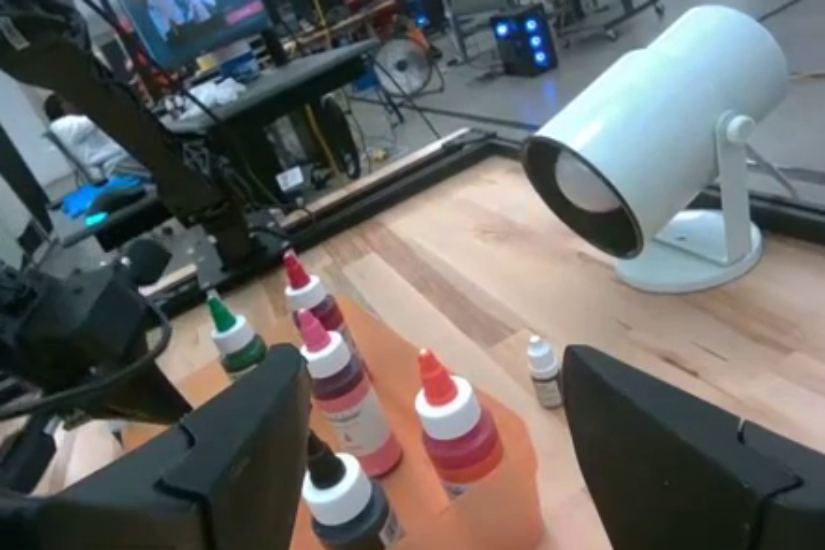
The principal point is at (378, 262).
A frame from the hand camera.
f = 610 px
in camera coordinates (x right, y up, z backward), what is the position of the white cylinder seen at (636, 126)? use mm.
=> (159, 86, -373)
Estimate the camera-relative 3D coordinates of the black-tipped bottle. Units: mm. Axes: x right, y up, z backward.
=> (-11, -108, -253)
